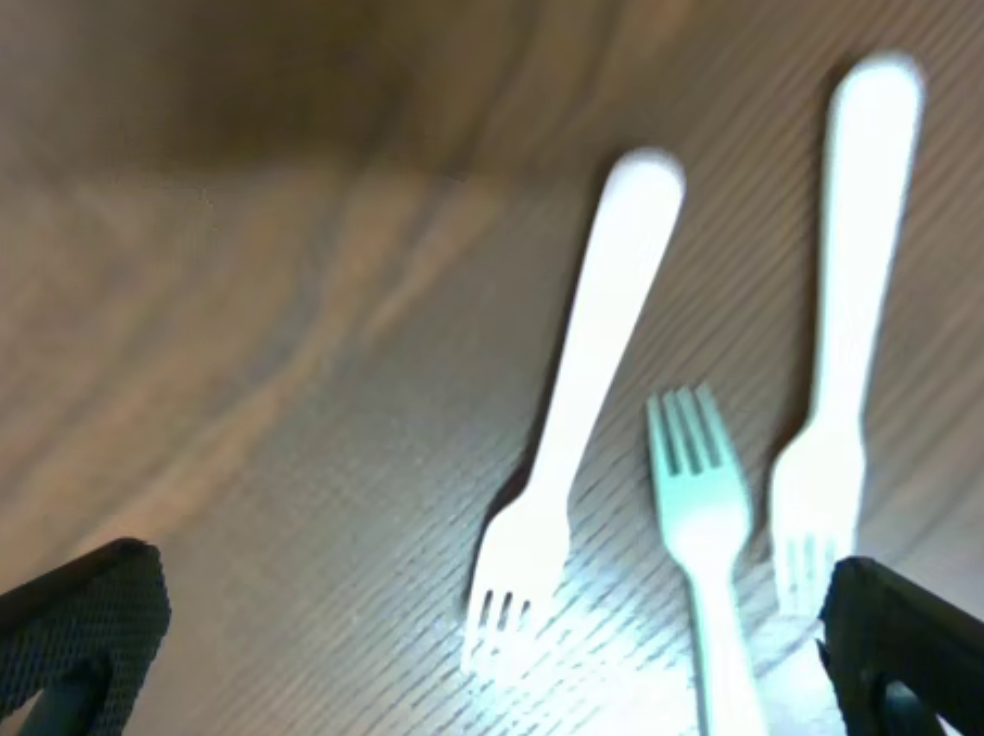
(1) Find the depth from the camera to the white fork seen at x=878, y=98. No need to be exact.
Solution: 0.20 metres
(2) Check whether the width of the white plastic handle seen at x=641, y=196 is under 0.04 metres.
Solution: Yes
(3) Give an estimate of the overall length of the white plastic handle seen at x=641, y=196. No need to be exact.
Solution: 0.10 metres
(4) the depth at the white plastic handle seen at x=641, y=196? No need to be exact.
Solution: 0.20 metres
